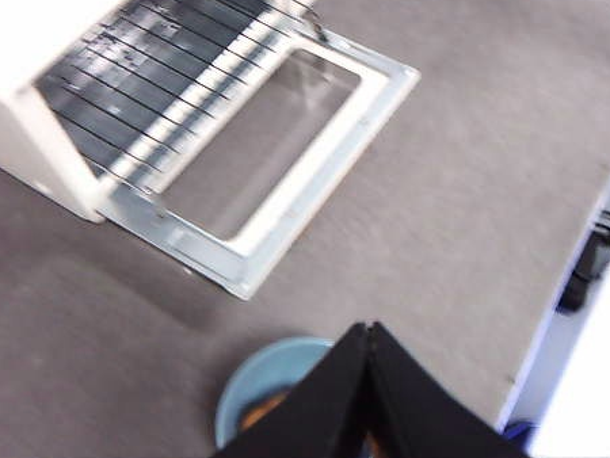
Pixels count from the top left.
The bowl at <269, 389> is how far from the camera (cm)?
Close to 49.1 cm.
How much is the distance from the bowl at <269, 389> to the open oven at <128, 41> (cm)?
Somewhere around 41.0 cm.
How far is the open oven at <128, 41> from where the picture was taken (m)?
That's 0.680 m.
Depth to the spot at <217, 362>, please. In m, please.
The spot at <217, 362> sits about 0.530 m away.
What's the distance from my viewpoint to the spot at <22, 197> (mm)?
The spot at <22, 197> sits about 615 mm away.
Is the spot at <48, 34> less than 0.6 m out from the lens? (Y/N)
Y
